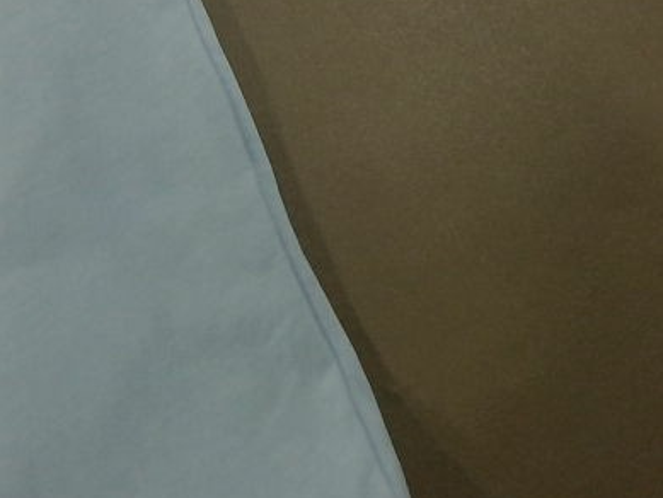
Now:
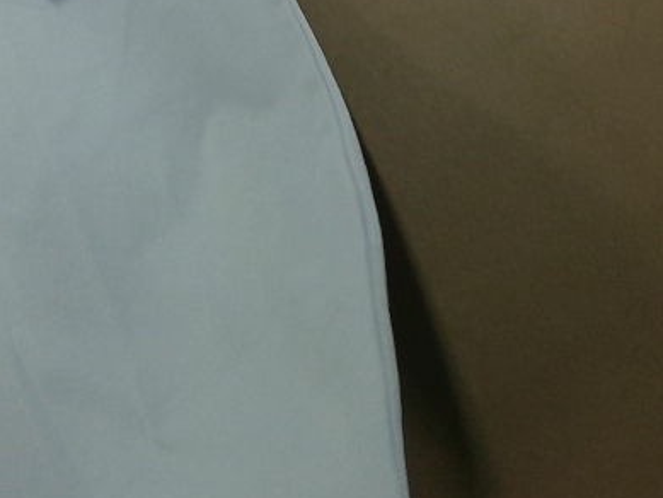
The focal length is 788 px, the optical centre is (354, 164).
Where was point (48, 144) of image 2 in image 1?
out of view
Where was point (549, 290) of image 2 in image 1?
[429, 172]
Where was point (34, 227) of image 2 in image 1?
out of view
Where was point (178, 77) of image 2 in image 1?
out of view
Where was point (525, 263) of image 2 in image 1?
[398, 135]
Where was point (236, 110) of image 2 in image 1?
out of view
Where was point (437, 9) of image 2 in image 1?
out of view
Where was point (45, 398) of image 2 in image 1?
out of view
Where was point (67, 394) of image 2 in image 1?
out of view
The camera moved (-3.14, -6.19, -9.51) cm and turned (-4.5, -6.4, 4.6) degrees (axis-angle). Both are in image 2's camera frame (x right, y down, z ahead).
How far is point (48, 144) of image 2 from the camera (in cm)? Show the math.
In image 1: out of view, so can't triangulate
Depth ≈ 38.9 cm
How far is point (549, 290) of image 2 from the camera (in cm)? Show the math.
In image 1: (429, 172)
Lens distortion: small
Without the rotation = (429, 172) rotated by (4.5, 6.4, -4.6) degrees = (517, 100)
Parallax in y = 100 - 290 = -190 px
Pixels from centre = 100 - 164 = -64 px
Depth = (focal length × move down - pixels from centre × move ahead) / parallax = (788 × (-6.19) - (-64) × (-9.51)) / (-190) = (-4877.72 - 608.64) / (-190) = -5486.36 / (-190) = 28.9 cm
